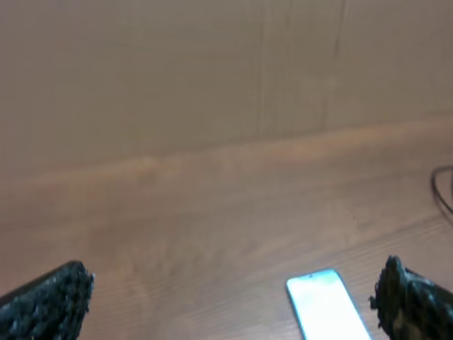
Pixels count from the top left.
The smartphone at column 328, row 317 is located 34.5 centimetres from the end effector's fingertips.
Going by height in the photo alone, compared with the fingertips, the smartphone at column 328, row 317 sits lower.
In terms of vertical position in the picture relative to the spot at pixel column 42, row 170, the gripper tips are further down.
